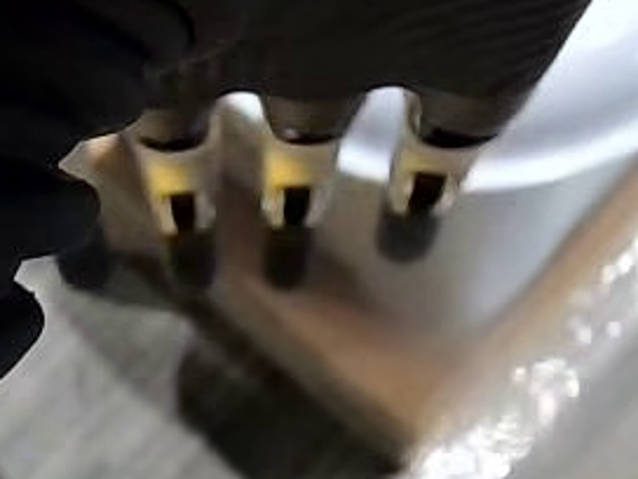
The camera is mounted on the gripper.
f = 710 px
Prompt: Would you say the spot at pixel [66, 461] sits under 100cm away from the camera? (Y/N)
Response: Y

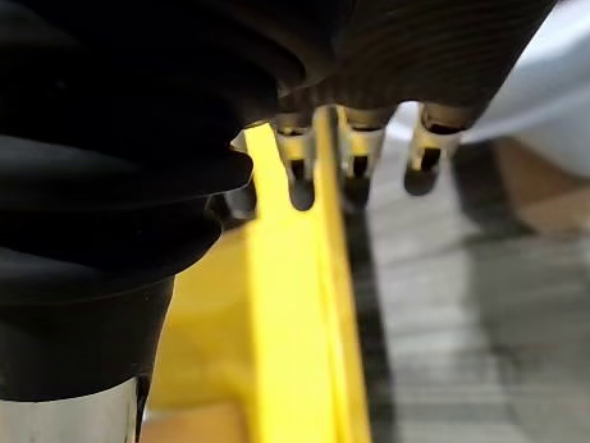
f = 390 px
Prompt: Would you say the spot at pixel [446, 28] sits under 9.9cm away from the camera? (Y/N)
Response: Y

